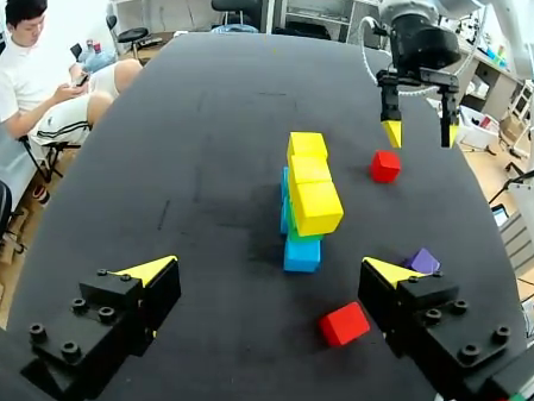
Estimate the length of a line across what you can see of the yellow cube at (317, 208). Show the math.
Real size ~ 4.0 cm
Edges: (312, 183), (322, 233)
Size in pixels = sqrt((322 - 312)**2 + (233 - 183)**2) = 51 px
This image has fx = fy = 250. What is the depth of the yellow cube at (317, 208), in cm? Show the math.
Depth = focal length * real size / size in pixels = 250 * 4.0 / 51 = 19.6 cm
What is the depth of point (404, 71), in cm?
29.0
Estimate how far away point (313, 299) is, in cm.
21.5
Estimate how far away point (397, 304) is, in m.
0.069
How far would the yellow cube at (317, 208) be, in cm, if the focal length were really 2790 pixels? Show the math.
Depth = focal length * real size / size in pixels = 2790 * 4.0 / 51 = 218.8 cm
